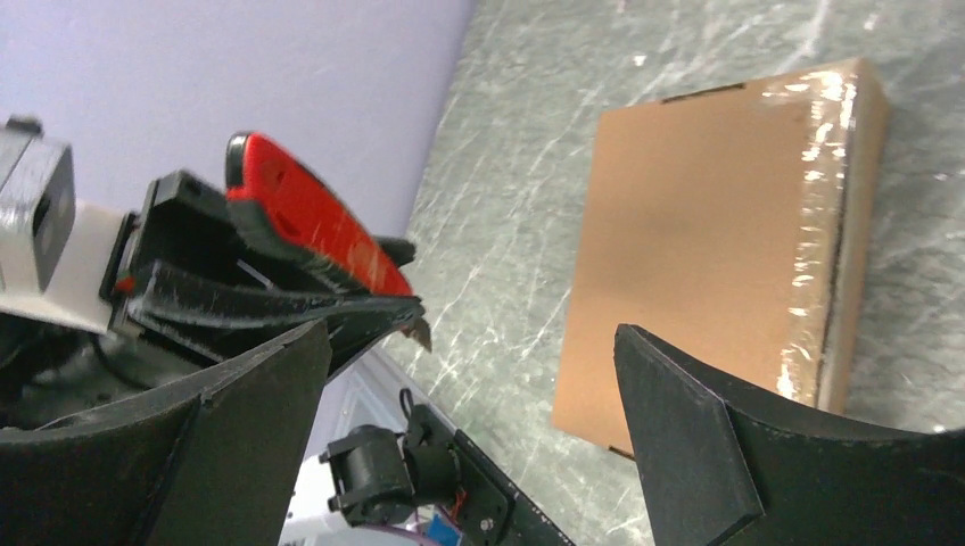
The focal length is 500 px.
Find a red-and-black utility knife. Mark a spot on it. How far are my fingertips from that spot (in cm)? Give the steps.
Where the fingertips would meet: pixel (472, 332), depth: about 14.9 cm
Red-and-black utility knife: pixel (296, 224), depth: about 19.5 cm
Forward = object depth - fingertip depth = 19.5 - 14.9 = 4.6 cm
Right of the fingertips: about -7.1 cm
Down from the fingertips: about -3.7 cm
Distance = sqrt(forward^2 + right^2 + down^2) = sqrt(4.6^2 + (-7.1)^2 + (-3.7)^2) = 9.2 cm
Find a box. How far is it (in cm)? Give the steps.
Pixel: (735, 173)
Edges: (582, 232), (863, 274)
Size in the image = sqrt((863 - 582)^2 + (274 - 232)^2) = 284 px
True size: about 18.6 cm
Depth = focal length * true size / size in the image = 500 * 18.6 / 284 = 32.7 cm
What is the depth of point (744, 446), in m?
0.074
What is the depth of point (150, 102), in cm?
53.4
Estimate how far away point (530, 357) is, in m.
0.509
